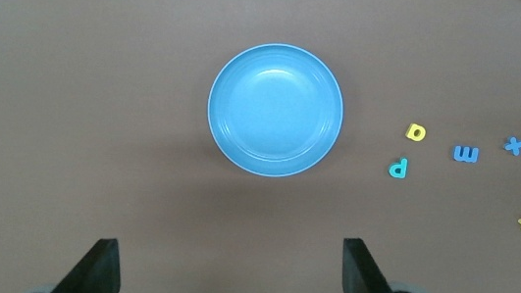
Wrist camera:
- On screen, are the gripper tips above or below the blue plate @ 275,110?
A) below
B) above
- A)
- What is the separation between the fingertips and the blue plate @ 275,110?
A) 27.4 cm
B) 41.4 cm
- B)
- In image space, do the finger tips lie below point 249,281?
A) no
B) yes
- A)
